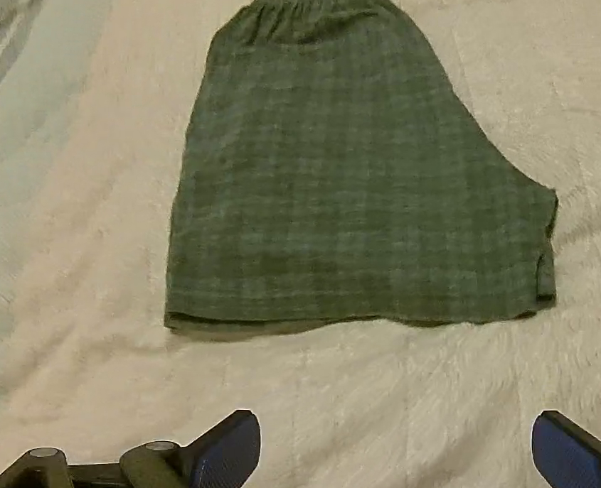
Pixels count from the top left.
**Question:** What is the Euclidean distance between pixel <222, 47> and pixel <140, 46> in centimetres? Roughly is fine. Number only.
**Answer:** 15

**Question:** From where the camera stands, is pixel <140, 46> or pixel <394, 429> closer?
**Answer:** pixel <394, 429>

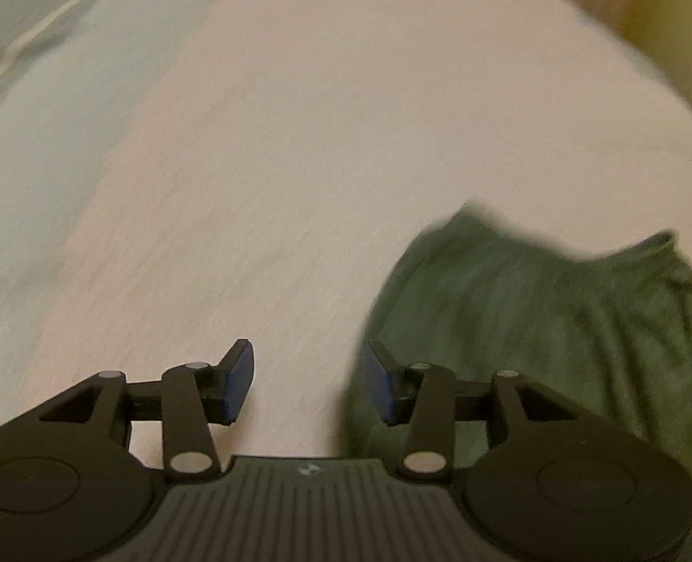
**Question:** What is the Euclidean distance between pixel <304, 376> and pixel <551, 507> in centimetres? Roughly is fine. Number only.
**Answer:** 14

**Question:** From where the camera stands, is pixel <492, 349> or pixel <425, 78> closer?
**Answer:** pixel <492, 349>

